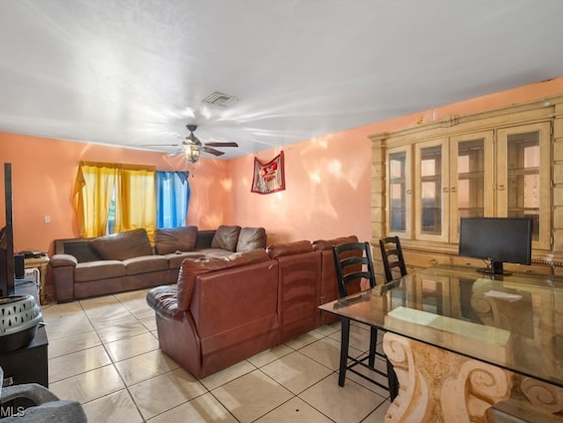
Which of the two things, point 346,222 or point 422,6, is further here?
point 346,222

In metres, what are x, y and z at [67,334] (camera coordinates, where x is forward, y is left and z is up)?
(2.82, 2.18, -1.25)

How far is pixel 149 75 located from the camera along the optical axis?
7.60 feet

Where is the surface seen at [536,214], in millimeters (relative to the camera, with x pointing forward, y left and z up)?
(2381, -2095, -28)

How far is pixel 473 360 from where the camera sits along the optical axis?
1300 millimetres

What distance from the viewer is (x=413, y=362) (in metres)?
1.44

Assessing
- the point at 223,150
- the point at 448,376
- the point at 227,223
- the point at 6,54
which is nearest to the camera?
the point at 448,376

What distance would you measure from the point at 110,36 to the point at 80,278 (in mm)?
3337

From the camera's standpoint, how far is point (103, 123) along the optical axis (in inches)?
141

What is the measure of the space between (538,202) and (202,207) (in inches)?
211

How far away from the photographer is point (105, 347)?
8.45 ft

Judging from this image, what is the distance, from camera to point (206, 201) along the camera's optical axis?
20.2 feet

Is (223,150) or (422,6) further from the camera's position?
(223,150)

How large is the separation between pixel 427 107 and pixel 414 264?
5.77ft

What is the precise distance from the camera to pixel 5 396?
0.96 m

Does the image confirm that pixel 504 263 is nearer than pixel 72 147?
Yes

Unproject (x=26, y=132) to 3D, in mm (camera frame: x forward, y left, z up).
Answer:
(3956, 3656, 1134)

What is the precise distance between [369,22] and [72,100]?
2852 millimetres

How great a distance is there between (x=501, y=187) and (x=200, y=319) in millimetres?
2747

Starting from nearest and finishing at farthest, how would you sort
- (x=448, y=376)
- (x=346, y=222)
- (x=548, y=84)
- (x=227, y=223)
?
(x=448, y=376), (x=548, y=84), (x=346, y=222), (x=227, y=223)

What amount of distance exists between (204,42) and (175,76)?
583 mm

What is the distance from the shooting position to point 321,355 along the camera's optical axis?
246cm

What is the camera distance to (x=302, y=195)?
4724 millimetres
